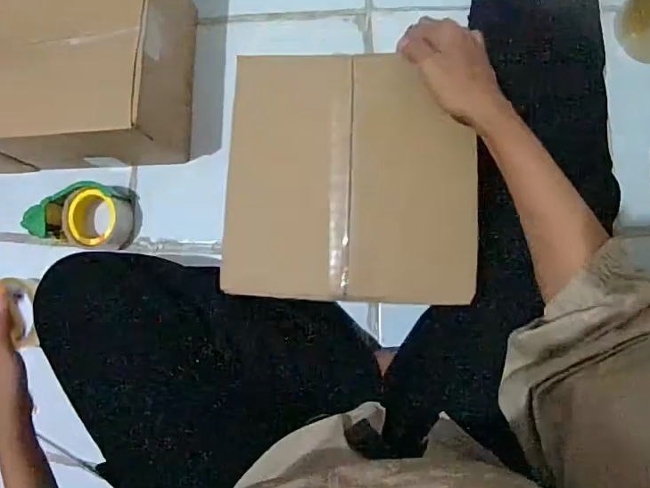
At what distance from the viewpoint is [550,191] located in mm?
388

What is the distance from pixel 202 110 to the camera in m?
0.70

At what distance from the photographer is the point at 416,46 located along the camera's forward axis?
438mm

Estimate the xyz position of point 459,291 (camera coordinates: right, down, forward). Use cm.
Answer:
(11.7, 4.4, 47.1)

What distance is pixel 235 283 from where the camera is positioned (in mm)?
492

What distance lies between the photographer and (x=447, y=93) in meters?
0.42

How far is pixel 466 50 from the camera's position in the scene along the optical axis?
0.43m

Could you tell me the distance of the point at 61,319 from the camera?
0.51m

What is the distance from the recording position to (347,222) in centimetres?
48.1

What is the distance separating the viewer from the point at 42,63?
20.91 inches
